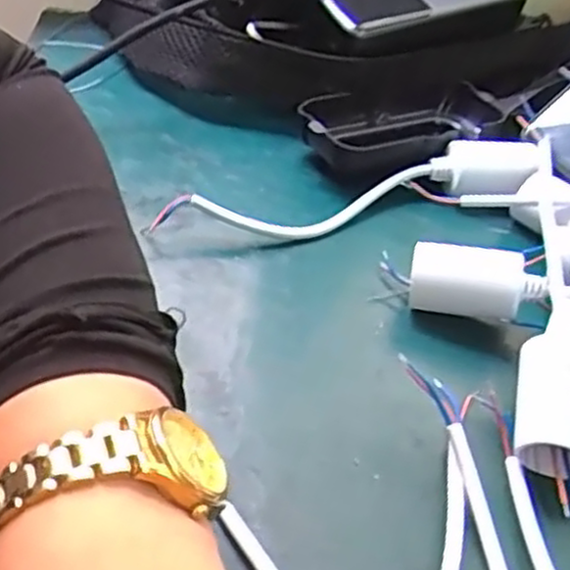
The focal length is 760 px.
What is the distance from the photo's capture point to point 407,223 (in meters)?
0.37

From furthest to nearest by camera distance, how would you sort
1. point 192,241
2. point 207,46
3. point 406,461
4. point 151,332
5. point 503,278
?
point 207,46 > point 192,241 > point 503,278 > point 406,461 > point 151,332

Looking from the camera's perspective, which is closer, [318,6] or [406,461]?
[406,461]

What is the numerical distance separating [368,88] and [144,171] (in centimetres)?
12.4

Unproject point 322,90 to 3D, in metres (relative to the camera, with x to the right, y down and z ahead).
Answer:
(0.020, -0.103, 0.400)

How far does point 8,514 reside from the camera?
170mm

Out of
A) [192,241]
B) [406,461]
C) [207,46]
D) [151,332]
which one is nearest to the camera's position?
[151,332]

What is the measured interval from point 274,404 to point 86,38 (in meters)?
0.31

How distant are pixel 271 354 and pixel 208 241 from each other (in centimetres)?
7.1

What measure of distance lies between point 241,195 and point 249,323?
84 millimetres

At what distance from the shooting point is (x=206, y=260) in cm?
33.2

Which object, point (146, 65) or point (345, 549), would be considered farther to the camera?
point (146, 65)

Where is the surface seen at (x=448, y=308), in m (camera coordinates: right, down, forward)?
(0.066, 0.010, 0.310)

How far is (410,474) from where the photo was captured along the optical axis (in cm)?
26.0

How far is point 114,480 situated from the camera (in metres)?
0.17

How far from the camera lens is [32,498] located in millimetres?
170

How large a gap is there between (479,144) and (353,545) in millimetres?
221

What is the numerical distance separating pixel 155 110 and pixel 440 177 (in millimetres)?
164

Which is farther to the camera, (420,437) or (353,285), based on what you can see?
(353,285)

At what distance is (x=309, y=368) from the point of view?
0.954ft

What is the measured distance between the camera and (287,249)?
337mm

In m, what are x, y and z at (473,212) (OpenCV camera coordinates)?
(0.092, -0.036, 0.373)

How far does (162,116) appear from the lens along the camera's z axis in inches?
16.43
